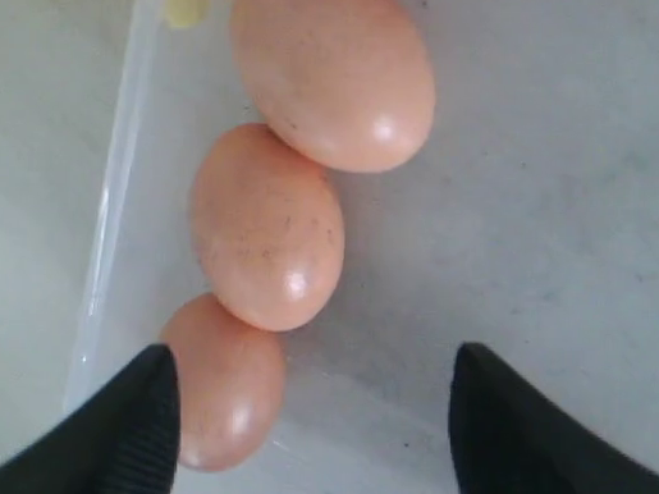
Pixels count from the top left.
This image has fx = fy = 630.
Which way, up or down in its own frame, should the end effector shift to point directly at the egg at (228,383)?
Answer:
Down.
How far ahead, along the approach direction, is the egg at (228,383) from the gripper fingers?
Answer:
0.045 meters.
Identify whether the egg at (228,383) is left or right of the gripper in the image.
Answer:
Left.
